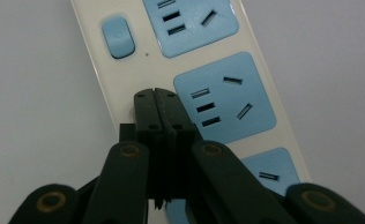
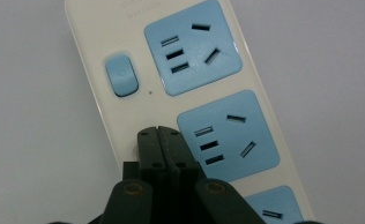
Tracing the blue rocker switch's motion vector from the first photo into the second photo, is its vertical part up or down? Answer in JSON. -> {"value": "down"}
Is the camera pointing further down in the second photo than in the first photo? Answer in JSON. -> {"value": "no"}
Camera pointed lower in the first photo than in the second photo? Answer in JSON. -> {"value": "yes"}
